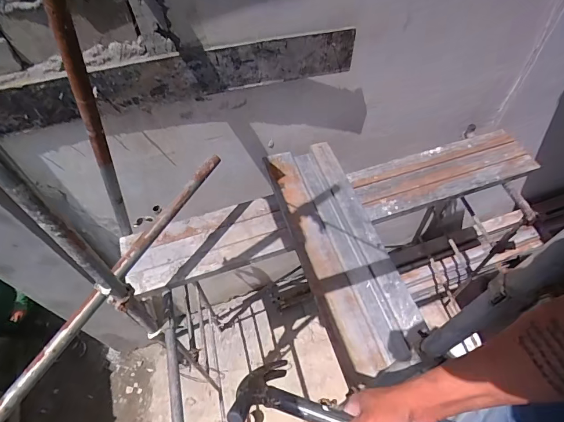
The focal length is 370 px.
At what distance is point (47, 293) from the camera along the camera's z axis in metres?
2.181

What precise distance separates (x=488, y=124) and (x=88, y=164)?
2.158m

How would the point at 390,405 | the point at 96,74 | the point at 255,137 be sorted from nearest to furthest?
the point at 390,405 → the point at 96,74 → the point at 255,137

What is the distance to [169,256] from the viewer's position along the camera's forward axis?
1.593 m

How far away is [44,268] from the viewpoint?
2013 mm

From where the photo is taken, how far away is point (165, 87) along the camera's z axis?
1.469m

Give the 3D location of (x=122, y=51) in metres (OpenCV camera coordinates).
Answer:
(-0.583, -0.585, 1.336)

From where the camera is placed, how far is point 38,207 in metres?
0.755

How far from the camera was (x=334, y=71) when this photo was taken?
1.534 m

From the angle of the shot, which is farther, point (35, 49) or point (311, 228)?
point (311, 228)

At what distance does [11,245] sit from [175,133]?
1.021 meters

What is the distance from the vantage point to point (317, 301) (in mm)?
1400

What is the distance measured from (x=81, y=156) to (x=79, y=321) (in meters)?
0.829

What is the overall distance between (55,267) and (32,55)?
48.15 inches

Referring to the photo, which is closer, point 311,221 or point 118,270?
point 118,270

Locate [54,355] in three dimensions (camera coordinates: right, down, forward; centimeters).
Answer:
(-68.7, 43.7, 110.2)

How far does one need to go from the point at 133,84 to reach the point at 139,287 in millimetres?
810

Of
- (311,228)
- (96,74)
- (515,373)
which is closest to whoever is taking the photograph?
(515,373)

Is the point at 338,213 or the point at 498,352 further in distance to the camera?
the point at 338,213

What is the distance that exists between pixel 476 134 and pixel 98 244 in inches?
86.43

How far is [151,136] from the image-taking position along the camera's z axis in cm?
165.9

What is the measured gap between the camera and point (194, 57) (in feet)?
4.621

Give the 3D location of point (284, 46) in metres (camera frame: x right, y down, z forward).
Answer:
(0.010, -0.632, 1.399)
